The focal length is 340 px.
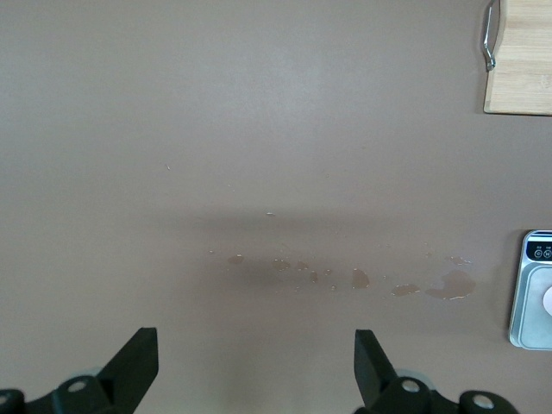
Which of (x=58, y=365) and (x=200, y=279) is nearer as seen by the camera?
(x=200, y=279)

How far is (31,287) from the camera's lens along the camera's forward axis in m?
0.575

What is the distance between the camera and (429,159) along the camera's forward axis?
1.711ft

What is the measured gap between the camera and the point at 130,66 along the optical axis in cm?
50.2

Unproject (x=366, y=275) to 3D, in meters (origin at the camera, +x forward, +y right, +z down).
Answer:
(0.560, 0.147, 0.109)

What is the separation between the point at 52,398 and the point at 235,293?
1.568 feet

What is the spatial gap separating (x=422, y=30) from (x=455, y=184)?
23.7 centimetres

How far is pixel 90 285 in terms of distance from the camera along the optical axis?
1.880ft

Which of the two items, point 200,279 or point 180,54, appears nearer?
point 180,54

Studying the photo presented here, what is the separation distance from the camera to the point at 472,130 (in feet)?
1.678

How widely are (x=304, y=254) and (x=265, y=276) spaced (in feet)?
0.251

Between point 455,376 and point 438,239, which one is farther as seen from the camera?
point 455,376

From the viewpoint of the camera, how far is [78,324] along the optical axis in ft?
1.927

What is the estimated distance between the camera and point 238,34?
491 mm

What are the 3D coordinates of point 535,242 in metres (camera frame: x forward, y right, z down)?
(0.524, 0.406, 0.051)

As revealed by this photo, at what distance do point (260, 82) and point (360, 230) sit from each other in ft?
0.922

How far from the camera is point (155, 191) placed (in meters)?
0.539

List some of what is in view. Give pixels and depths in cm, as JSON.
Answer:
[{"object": "scale", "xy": [530, 302], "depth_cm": 52.8}]
